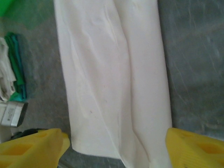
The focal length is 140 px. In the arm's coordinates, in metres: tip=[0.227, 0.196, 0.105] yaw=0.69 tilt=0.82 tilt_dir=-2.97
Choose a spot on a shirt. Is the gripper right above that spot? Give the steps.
Shirt: at (112, 70)
Where the gripper would land: (164, 109)
Error right in the image ~ -0.073 m
Error up in the image ~ 0.045 m
Image right, in the arm's axes = (cos(yaw), sin(yaw)) = (cos(0.69), sin(0.69)) = (0.771, 0.637)
Image up, in the arm's axes = (-sin(yaw), cos(yaw)) = (-0.637, 0.771)
Move = error right * image right + error up * image up = -0.073 * (0.771, 0.637) + 0.045 * (-0.637, 0.771) = (-0.085, -0.012) m
New position = tip + move = (0.227, 0.196) + (-0.085, -0.012) = (0.142, 0.184) m
Distance to move = sqrt((-0.085)**2 + (-0.012)**2) = 0.086 m
Lined up (within 0.02 m)? 0.086 >= 0.02, so no
